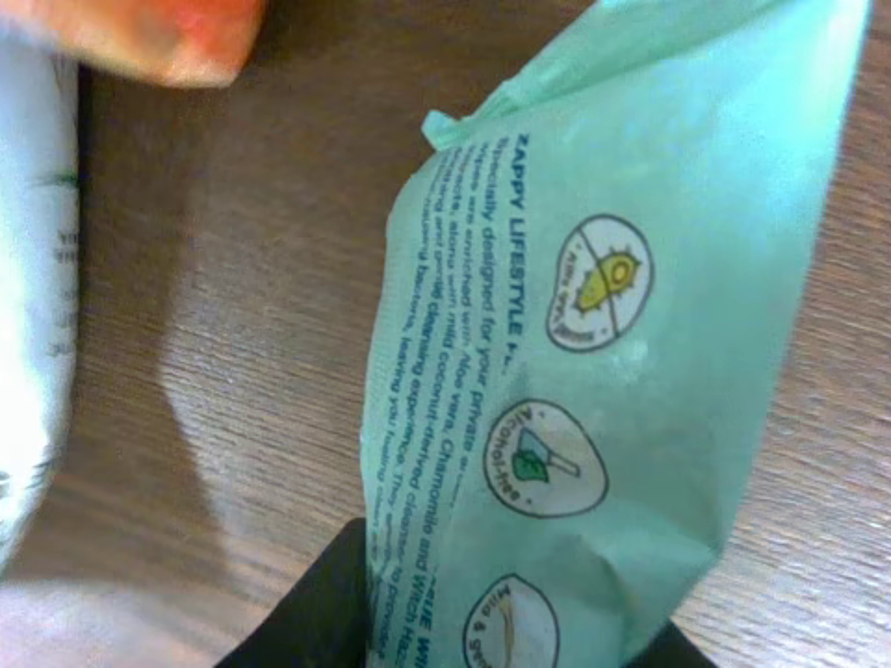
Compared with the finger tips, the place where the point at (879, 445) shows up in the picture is higher.
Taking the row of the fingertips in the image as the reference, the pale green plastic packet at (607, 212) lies above it.
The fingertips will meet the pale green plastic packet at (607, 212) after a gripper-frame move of 1.7 cm right, 5.5 cm up and 0.4 cm back.
